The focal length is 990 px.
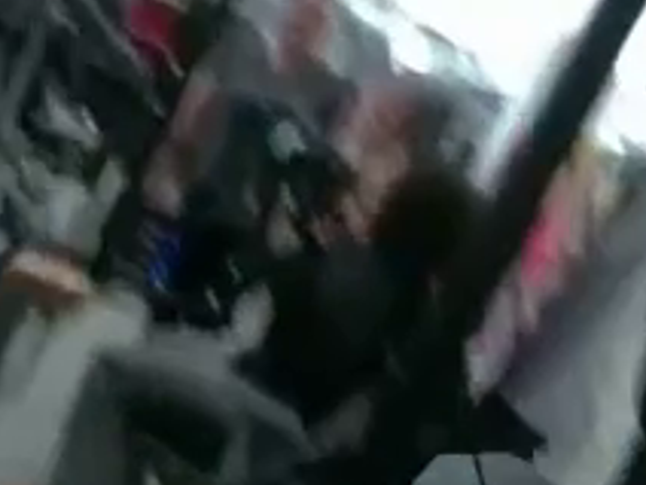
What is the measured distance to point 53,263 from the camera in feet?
5.869

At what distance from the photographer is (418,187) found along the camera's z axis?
2.058m

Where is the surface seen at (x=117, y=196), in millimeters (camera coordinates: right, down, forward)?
(-398, -85, 1976)

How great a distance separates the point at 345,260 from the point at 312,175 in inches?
7.70

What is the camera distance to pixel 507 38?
401.9cm

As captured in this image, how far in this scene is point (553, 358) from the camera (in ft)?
11.675

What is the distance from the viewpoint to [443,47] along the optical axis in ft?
13.217

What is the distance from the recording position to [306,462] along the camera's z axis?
0.728 m

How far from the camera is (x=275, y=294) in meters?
2.008

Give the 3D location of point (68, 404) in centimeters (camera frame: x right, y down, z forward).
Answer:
(-60.2, 38.8, 237.1)

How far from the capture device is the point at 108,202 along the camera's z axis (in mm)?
2011

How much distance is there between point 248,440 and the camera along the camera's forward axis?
214.6 cm

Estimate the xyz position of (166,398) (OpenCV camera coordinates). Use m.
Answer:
(-0.358, 0.361, 2.281)

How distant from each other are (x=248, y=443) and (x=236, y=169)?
59.4cm
